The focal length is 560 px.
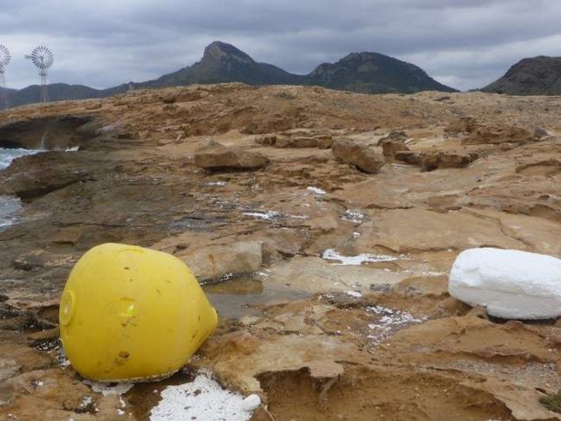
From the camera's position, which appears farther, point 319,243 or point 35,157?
point 35,157

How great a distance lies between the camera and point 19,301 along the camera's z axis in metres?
4.72

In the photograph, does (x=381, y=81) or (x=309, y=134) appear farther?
(x=381, y=81)

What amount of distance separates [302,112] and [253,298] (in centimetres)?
1265

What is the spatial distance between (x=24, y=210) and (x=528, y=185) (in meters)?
8.33

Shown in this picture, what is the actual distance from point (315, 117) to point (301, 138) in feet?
13.3

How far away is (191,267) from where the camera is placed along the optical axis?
5352mm

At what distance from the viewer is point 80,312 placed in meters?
3.33

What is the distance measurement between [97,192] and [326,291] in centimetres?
631

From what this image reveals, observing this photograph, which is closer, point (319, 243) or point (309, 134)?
point (319, 243)

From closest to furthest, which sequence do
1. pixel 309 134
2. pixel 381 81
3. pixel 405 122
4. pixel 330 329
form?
pixel 330 329 < pixel 309 134 < pixel 405 122 < pixel 381 81

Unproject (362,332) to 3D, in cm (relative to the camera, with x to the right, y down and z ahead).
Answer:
(61, 90, 414)

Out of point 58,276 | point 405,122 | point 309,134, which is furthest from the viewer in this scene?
point 405,122

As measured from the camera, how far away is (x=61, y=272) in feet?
18.7

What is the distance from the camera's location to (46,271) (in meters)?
5.76

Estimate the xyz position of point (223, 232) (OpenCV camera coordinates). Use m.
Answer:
(-0.69, 0.27, 6.74)

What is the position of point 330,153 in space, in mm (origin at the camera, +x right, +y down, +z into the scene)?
(998, -1153, 11257)

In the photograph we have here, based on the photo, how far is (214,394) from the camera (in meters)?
3.28

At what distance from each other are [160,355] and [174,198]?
5.97 metres

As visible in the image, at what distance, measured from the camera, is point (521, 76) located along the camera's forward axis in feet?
169

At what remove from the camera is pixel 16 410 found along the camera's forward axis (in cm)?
304

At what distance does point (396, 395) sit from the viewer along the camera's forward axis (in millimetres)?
3148

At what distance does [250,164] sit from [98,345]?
767 centimetres
